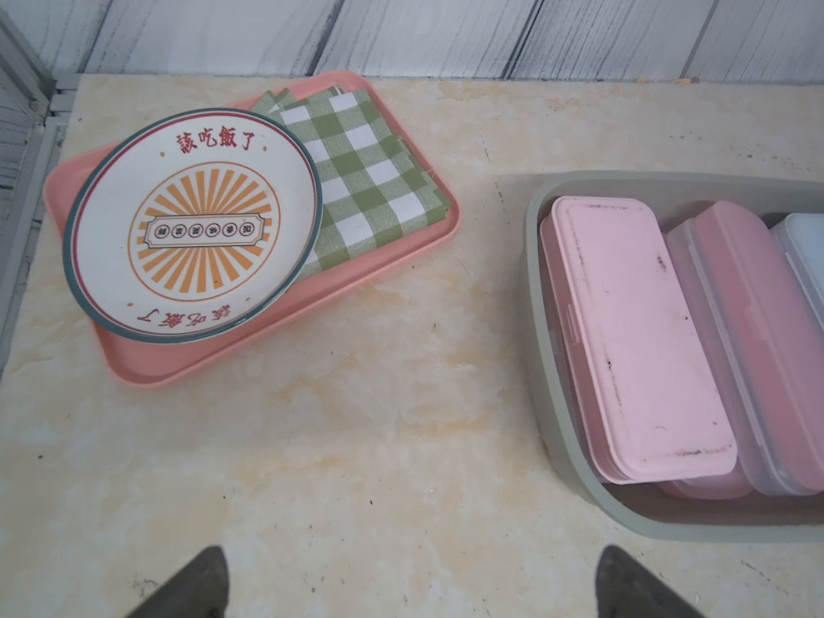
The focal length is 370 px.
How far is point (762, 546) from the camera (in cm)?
26.8
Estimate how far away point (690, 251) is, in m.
0.310
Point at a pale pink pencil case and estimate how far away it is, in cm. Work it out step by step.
Location: (639, 339)
Opposite edges: (594, 197), (671, 480)
Span in the image = sqrt((671 - 594)^2 + (480 - 197)^2) = 293 px
True span: about 19.6 cm
Distance = focal length * true span / span in the image = 370 * 19.6 / 293 = 24.8 cm
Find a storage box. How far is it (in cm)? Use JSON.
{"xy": [541, 339], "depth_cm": 24.0}
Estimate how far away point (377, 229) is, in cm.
30.8
